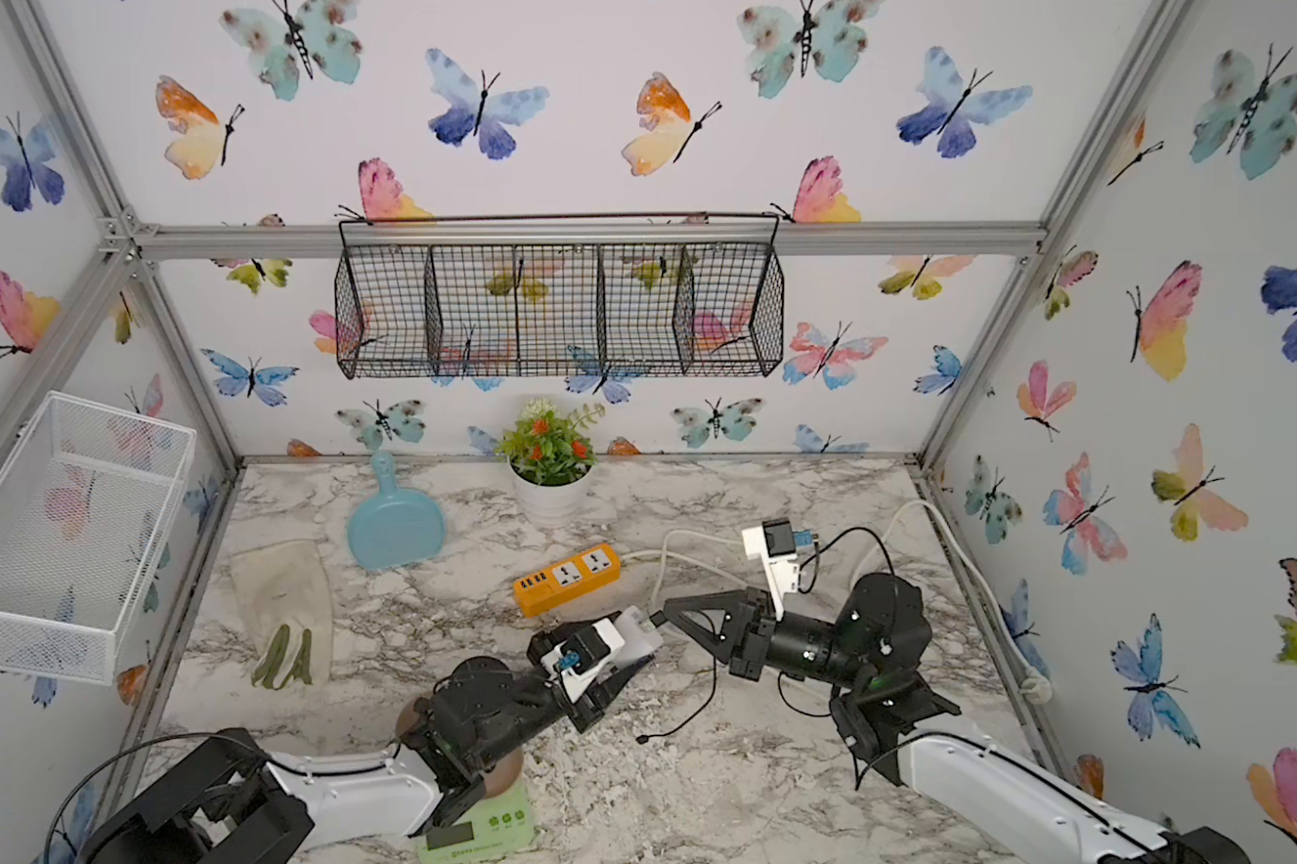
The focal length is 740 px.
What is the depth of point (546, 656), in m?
0.715
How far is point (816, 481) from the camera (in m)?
1.207
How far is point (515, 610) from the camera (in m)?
1.043
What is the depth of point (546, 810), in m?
0.869
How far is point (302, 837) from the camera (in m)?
0.458
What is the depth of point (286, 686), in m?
0.963
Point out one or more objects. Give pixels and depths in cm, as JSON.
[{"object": "green electronic scale pink tray", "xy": [500, 824], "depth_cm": 84.0}, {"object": "potted plant white pot", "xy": [547, 506], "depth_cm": 110.3}, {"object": "blue plastic dustpan", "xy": [391, 528], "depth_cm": 113.1}, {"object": "white power strip cord", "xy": [1042, 691], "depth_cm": 97.6}, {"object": "orange power strip", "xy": [598, 566], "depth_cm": 105.8}, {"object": "beige cloth glove", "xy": [279, 584], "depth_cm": 106.4}]
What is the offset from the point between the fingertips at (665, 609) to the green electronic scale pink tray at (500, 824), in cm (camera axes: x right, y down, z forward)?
-17.0, 25.6, 10.4
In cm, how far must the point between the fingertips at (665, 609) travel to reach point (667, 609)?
0.4
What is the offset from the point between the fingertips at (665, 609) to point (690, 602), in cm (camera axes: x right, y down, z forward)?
2.3, -0.8, -1.4
